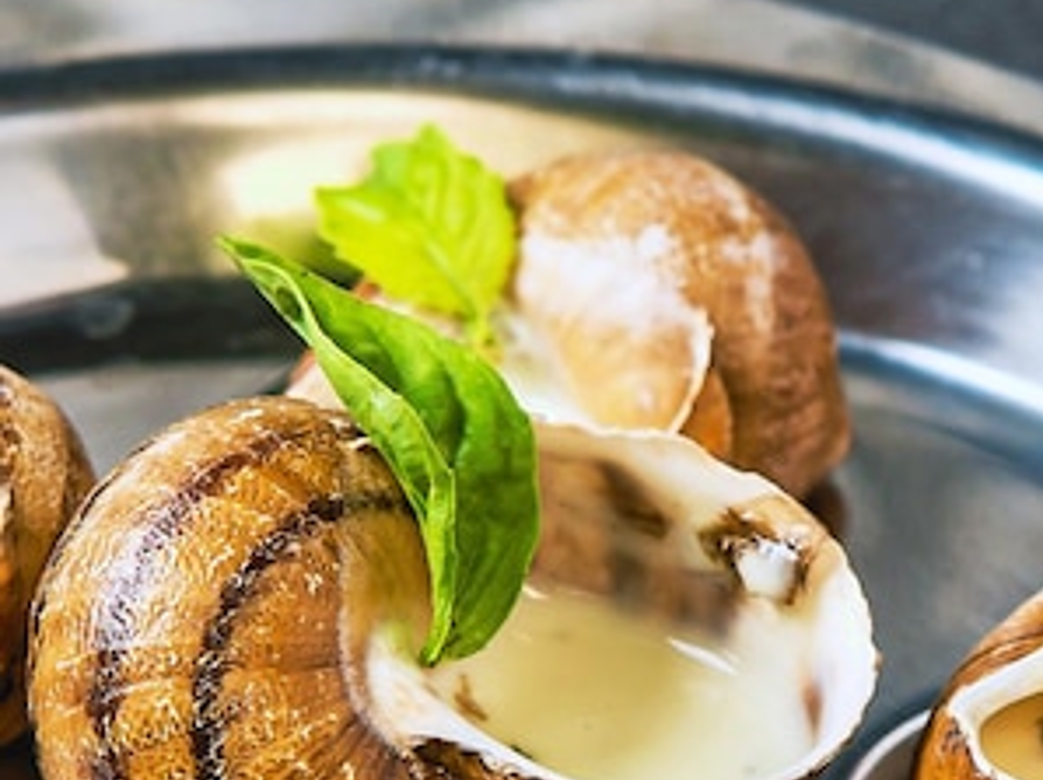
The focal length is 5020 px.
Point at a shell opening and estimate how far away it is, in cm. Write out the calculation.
Location: (652, 634)
Edges: (369, 690), (862, 596)
Size in pixels = √((862 − 369)² + (690 − 596)²) = 502 px
True size ≈ 2.5 cm
Distance = focal length × true size / size in pixels = 5020 × 2.5 / 502 = 25.0 cm
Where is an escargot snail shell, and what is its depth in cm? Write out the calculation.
Location: (390, 760)
Edges: (33, 711), (866, 697)
Size in pixels = √((866 − 33)² + (711 − 697)²) = 833 px
True size ≈ 3.9 cm
Distance = focal length × true size / size in pixels = 5020 × 3.9 / 833 = 23.5 cm
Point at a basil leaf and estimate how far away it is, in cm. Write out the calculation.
Location: (425, 442)
Edges: (239, 239), (516, 596)
Size in pixels = √((516 − 239)² + (596 − 239)²) = 452 px
True size ≈ 2.2 cm
Distance = focal length × true size / size in pixels = 5020 × 2.2 / 452 = 24.4 cm
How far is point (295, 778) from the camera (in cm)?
23.3
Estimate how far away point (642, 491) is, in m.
0.251
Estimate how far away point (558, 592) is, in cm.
25.0
